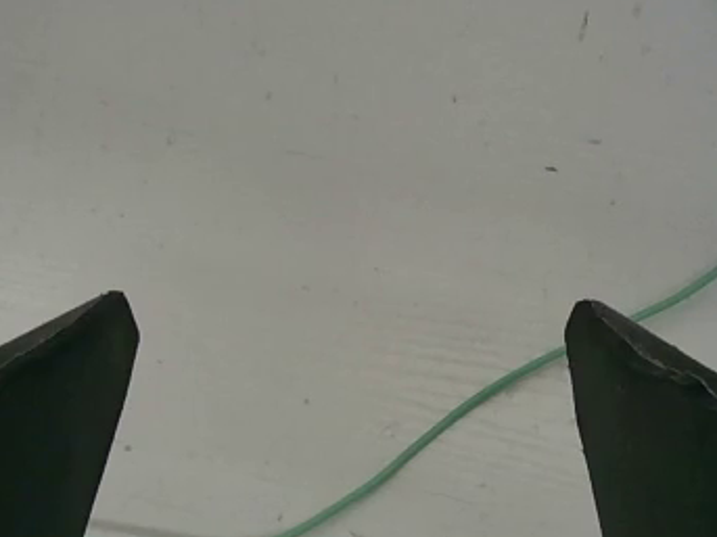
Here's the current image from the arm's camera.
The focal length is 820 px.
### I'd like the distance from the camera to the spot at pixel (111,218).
The depth of the spot at pixel (111,218) is 14.0 in.

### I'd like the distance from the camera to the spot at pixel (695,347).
The depth of the spot at pixel (695,347) is 11.9 in.

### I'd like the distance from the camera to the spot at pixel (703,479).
The depth of the spot at pixel (703,479) is 3.5 in.

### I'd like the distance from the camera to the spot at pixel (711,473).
The depth of the spot at pixel (711,473) is 3.5 in.

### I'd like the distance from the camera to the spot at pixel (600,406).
The depth of the spot at pixel (600,406) is 5.1 in.

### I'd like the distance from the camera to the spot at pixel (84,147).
The depth of the spot at pixel (84,147) is 14.6 in.

